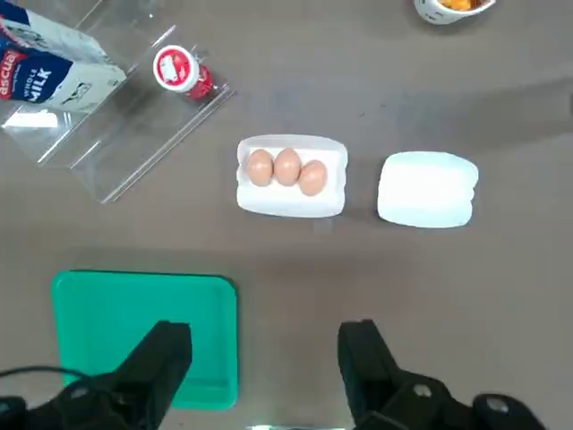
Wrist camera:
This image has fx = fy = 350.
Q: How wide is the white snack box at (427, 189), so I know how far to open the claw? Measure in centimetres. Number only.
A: 14.5
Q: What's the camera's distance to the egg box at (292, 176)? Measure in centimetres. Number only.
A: 54.1
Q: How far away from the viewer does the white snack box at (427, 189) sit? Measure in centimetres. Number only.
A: 53.9
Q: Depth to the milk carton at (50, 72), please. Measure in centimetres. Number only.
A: 35.3
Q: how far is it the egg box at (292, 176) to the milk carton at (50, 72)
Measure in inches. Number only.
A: 12.8
